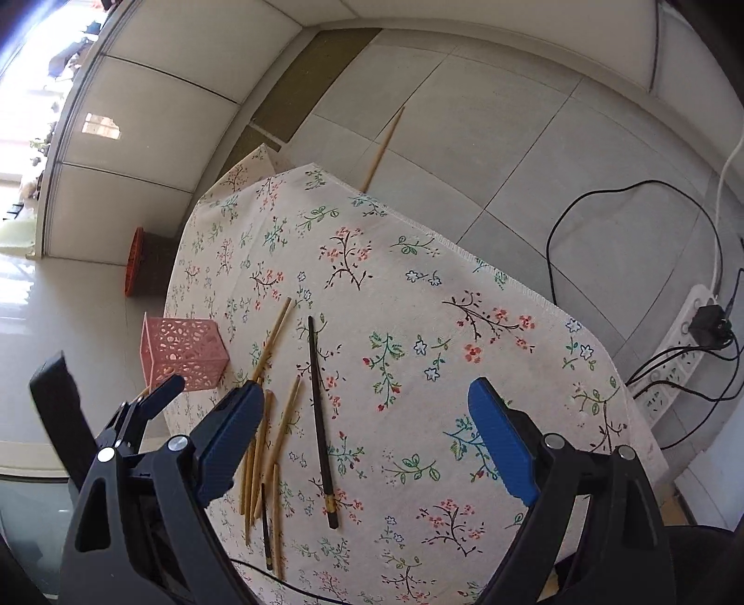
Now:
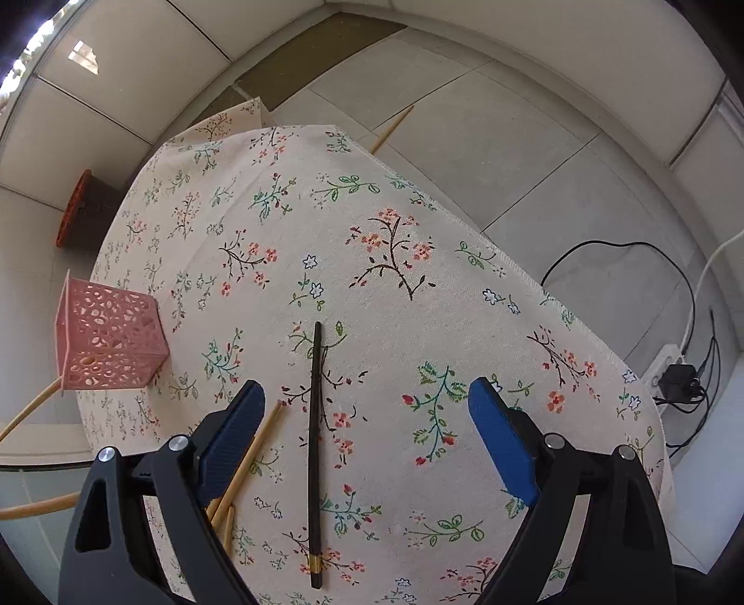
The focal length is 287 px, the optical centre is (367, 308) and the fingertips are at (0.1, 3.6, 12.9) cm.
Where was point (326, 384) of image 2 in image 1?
[320, 358]
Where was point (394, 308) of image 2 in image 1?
[350, 297]
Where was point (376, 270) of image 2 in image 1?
[337, 273]
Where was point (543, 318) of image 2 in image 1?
[474, 283]
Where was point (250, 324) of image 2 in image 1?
[274, 326]
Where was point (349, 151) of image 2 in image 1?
[323, 183]
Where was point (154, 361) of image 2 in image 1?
[219, 366]
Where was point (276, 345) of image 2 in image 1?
[290, 337]
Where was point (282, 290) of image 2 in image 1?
[288, 299]
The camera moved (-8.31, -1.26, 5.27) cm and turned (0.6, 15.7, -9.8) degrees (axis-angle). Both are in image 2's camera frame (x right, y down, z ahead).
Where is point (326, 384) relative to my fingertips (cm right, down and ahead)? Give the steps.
Match in image 1: (320, 358)
Lens distortion: small
Corrected for the turn = (320, 358) rotated by (-0.6, -15.7, 9.8) degrees = (224, 349)
Parallax in x = 224 - 326 = -102 px
Pixels from centre = 224 - 367 = -143 px
Depth = (focal length · move right - pixels from centre · move ahead) / parallax = (287 · (-8.31) - (-143) · 5.27) / (-102) = (-2384.97 - (-753.61)) / (-102) = -1631.36 / (-102) = 16.0 cm
Right of the camera ≈ -2.4 cm
Down from the camera ≈ 4.4 cm
Offset = (right, down, depth) - fingertips = (-2.4, 4.4, 16.0) - (0.1, 3.6, 12.9) = (-2.5, 0.8, 3.1) cm
Is that point where the fingertips would close? no
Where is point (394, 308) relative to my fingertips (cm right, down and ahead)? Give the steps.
Match in image 1: (350, 297)
Lens distortion: small
Corrected for the turn = (350, 297) rotated by (-0.6, -15.7, 9.8) degrees = (270, 290)
Parallax in x = 270 - 394 = -124 px
Pixels from centre = 270 - 367 = -97 px
Depth = (focal length · move right - pixels from centre · move ahead) / parallax = (287 · (-8.31) - (-97) · 5.27) / (-124) = (-2384.97 - (-511.19)) / (-124) = -1873.78 / (-124) = 15.1 cm
Right of the camera = (x - centre x) · depth / focal length = (394 - 367) · 15.1 / 287 = 1.4 cm
Down from the camera = (y - centre y) · depth / focal length = (308 - 308) · 15.1 / 287 = 0.0 cm
Offset = (right, down, depth) - fingertips = (1.4, 0.0, 15.1) - (0.1, 3.6, 12.9) = (1.3, -3.6, 2.2) cm
Is that point where the fingertips would close? no
